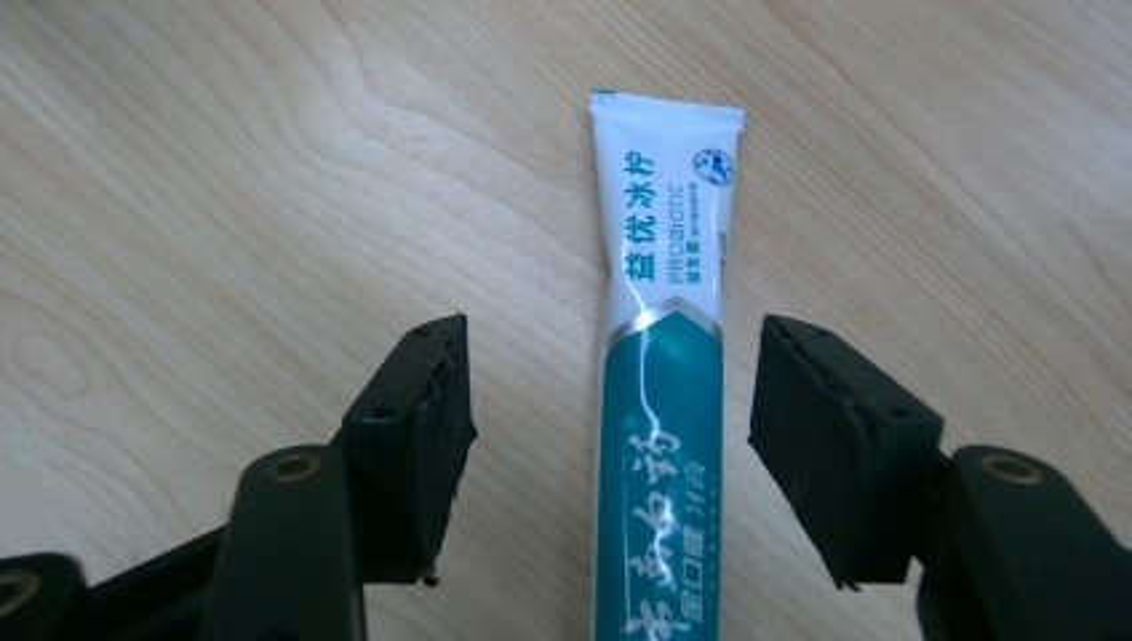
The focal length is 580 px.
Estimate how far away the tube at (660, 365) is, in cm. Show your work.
Actual span: about 3.2 cm
Edge pixels: (596, 365), (722, 365)
Span in pixels = 722 - 596 = 126 px
Depth = focal length * actual span / span in pixels = 580 * 3.2 / 126 = 14.7 cm
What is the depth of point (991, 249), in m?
0.175
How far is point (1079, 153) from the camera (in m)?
0.179
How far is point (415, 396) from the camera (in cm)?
7.5
